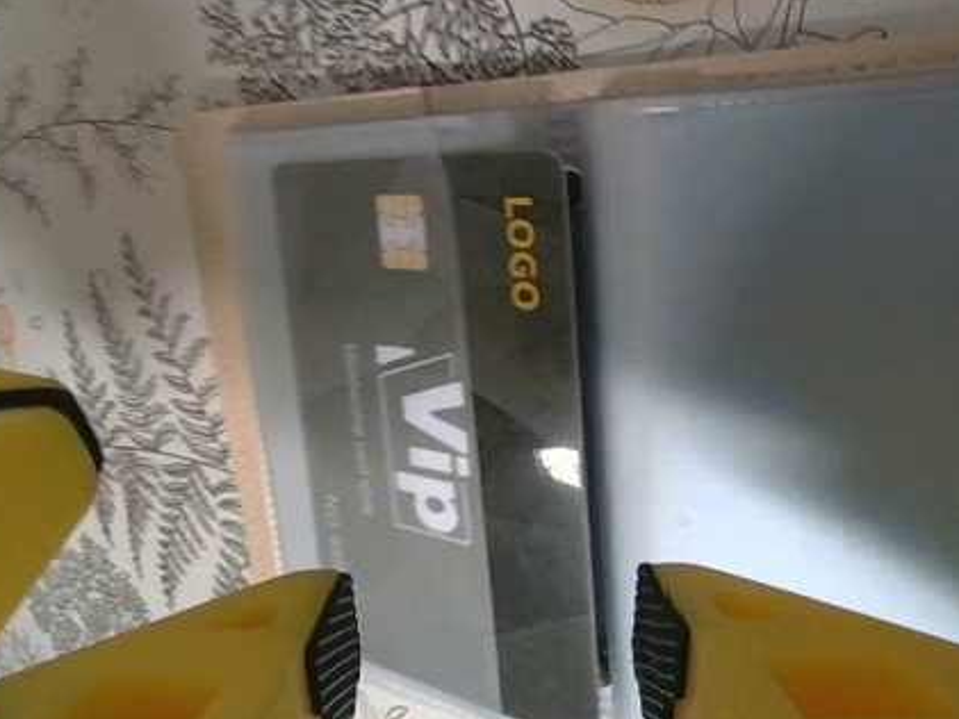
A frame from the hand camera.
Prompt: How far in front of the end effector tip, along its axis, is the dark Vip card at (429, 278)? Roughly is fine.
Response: Roughly 5 centimeters ahead of the tips.

